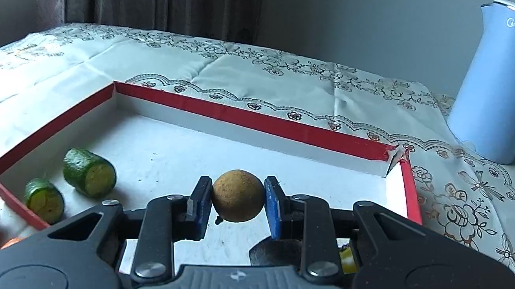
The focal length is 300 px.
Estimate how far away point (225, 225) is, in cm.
20.6
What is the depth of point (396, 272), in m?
0.051
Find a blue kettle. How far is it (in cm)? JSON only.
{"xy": [487, 97], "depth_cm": 31.3}
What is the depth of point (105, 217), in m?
0.078
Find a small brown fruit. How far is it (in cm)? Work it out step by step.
Position in the image: (239, 192)
Endpoints: (238, 169), (238, 222)
Size in pixels = 222 - 169 = 53 px
Actual size ~ 2.3 cm
Depth = focal length * actual size / size in pixels = 300 * 2.3 / 53 = 13.0 cm
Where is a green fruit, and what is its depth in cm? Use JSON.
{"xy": [88, 171], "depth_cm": 19.6}
